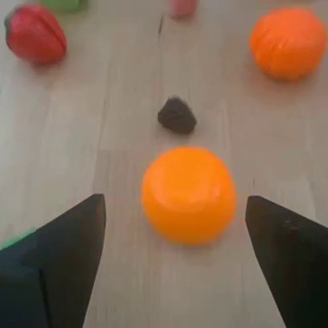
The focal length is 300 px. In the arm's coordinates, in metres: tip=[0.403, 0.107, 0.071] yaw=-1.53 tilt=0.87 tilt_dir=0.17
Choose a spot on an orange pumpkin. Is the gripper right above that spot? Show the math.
Orange pumpkin: at (288, 41)
Where the gripper would land: (187, 241)
Gap right in the image ≈ 0.074 m
Gap up in the image ≈ 0.128 m
Image right, in the arm's axes = (cos(yaw), sin(yaw)) = (cos(-1.53), sin(-1.53)) = (0.041, -0.999)
Image up, in the arm's axes = (-sin(yaw), cos(yaw)) = (0.999, 0.041)
Move = gap right · image right + gap up · image up = 0.074 · (0.041, -0.999) + 0.128 · (0.999, 0.041) = (0.131, -0.069) m
Target = tip + move = (0.403, 0.107) + (0.131, -0.069) = (0.534, 0.038) m
Distance to move = √(0.131² + (-0.069)²) = 0.148 m
Lined up (within 0.02 m)? 0.148 ≥ 0.02, so no
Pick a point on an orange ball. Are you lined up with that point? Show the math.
Orange ball: at (188, 195)
Where the gripper would land: (187, 241)
Gap right in the image ≈ 0.003 m
Gap up in the image ≈ 0.019 m
Image right, in the arm's axes = (cos(yaw), sin(yaw)) = (cos(-1.53), sin(-1.53)) = (0.041, -0.999)
Image up, in the arm's axes = (-sin(yaw), cos(yaw)) = (0.999, 0.041)
Move = gap right · image right + gap up · image up = 0.003 · (0.041, -0.999) + 0.019 · (0.999, 0.041) = (0.019, -0.002) m
Target = tip + move = (0.403, 0.107) + (0.019, -0.002) = (0.422, 0.105) m
Distance to move = √(0.019² + (-0.002)²) = 0.019 m
Lined up (within 0.02 m)? 0.019 < 0.02, so yes
